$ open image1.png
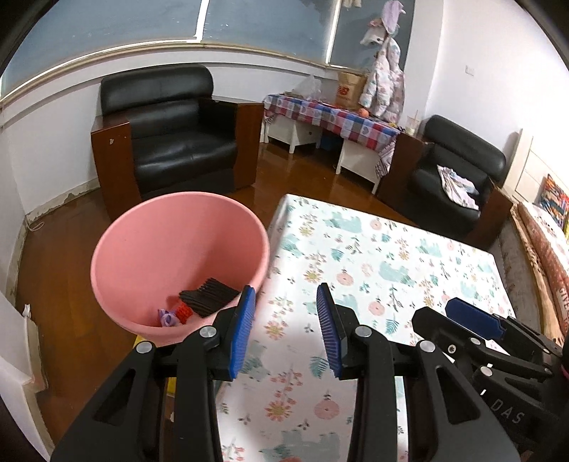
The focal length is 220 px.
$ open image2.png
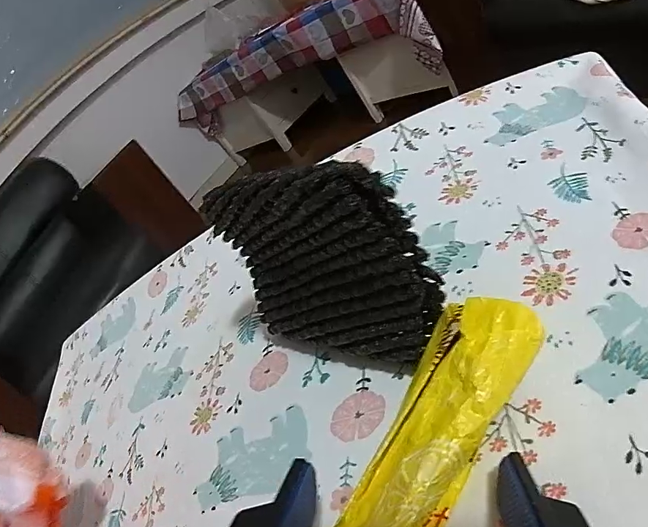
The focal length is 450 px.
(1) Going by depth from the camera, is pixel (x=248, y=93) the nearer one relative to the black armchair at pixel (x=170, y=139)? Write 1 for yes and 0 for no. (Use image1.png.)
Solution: 0
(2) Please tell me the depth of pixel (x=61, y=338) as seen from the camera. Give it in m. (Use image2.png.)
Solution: 1.071 meters.
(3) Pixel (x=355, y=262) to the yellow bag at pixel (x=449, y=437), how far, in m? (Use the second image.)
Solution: 0.066 meters.
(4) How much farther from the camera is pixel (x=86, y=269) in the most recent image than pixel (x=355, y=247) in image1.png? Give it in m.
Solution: 1.028 meters.
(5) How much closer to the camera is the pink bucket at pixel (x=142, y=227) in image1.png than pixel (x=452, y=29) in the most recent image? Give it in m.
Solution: 0.882 meters.
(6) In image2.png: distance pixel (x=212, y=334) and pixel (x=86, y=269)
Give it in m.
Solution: 1.314 meters.
